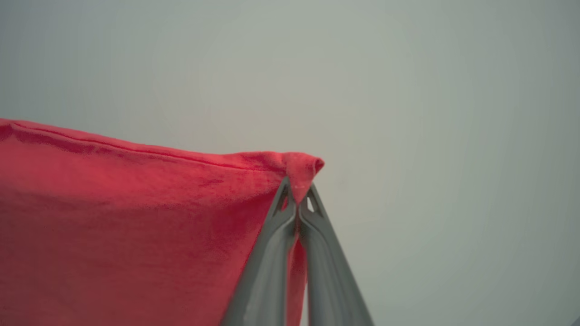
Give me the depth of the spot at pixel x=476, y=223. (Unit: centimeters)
Depth: 38.5 centimeters.
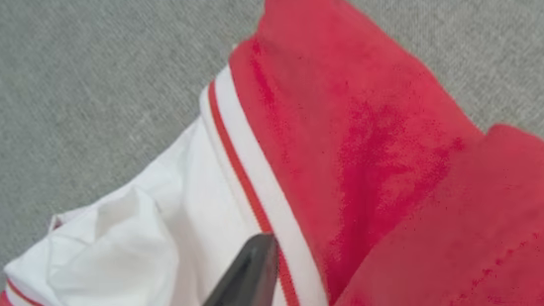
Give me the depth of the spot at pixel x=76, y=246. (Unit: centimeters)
Depth: 15.6 centimeters.
